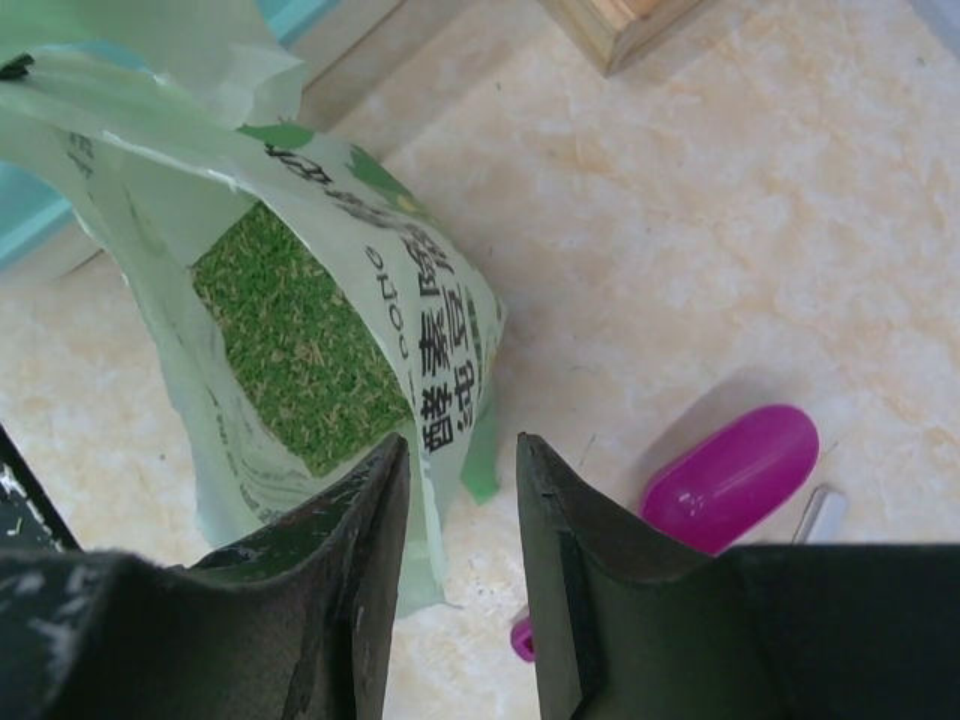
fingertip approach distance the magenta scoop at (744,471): 3.8 inches
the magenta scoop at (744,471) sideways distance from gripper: right by 6.5 inches
